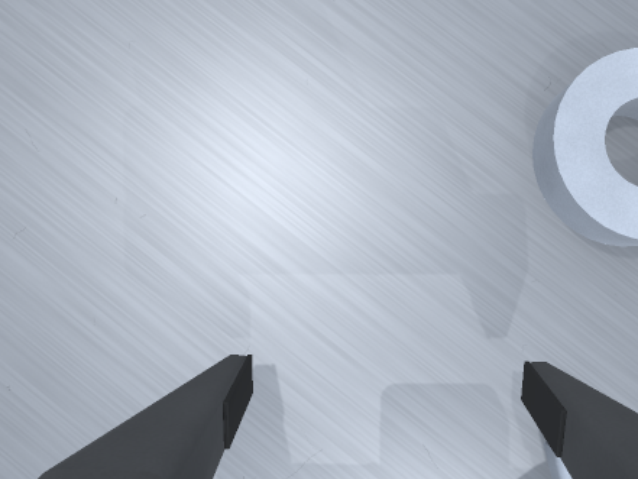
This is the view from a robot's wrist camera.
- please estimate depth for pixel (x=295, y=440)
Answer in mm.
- 177 millimetres
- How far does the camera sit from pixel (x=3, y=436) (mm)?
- 182 millimetres
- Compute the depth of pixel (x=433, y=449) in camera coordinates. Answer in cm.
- 17.5 centimetres
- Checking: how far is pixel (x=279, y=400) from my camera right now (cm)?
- 17.9 centimetres
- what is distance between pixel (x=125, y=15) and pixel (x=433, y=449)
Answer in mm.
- 194 millimetres
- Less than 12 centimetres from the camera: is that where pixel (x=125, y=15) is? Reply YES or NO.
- NO
